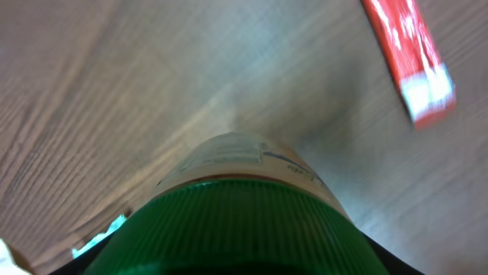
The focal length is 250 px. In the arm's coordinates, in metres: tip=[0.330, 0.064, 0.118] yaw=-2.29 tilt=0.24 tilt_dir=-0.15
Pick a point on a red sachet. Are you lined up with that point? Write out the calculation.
Red sachet: at (422, 79)
Where the gripper would land: (261, 144)
Error right in the picture ≈ 0.117 m
Error up in the picture ≈ 0.056 m
Picture right, in the arm's axes = (cos(yaw), sin(yaw)) = (cos(-2.29), sin(-2.29)) = (-0.659, -0.752)
Picture up, in the arm's axes = (-sin(yaw), cos(yaw)) = (0.752, -0.659)
Move = error right × picture right + error up × picture up = 0.117 × (-0.659, -0.752) + 0.056 × (0.752, -0.659) = (-0.035, -0.125) m
Goal = tip + move = (0.330, 0.064) + (-0.035, -0.125) = (0.295, -0.061) m
Distance to move = √((-0.035)² + (-0.125)²) = 0.130 m
Lined up (within 0.02 m)? 0.130 ≥ 0.02, so no
